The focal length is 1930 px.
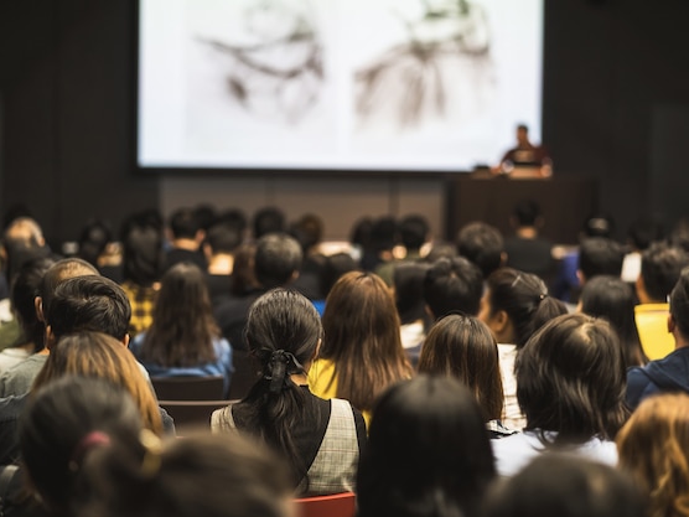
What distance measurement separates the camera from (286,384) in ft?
16.4

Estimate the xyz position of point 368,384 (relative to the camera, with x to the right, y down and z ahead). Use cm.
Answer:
(8, 40, 604)

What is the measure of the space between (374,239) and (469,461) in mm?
10140

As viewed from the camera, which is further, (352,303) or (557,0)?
(557,0)

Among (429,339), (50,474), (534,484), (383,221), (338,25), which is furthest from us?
(338,25)

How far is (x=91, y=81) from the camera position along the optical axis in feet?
64.9

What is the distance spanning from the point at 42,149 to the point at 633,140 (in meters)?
6.77

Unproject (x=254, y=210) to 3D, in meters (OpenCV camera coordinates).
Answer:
(-0.96, -0.52, 20.58)

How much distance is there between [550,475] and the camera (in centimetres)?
246

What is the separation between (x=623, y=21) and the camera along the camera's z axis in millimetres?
21768

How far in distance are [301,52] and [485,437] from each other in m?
17.0

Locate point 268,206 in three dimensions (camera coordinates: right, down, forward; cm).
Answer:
(-82, -56, 2064)

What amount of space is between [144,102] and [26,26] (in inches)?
56.7

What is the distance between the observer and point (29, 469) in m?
3.21

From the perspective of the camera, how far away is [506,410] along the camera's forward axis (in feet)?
20.2

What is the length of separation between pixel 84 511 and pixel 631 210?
20.0 m

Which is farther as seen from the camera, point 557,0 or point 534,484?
point 557,0

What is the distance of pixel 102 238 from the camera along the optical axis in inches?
486

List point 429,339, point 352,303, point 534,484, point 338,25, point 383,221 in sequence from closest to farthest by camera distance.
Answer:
point 534,484 < point 429,339 < point 352,303 < point 383,221 < point 338,25

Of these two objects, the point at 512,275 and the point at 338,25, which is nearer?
the point at 512,275

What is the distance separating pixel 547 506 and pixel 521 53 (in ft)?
59.9

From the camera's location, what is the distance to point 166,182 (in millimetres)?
20205

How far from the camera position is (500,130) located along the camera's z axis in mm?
20454
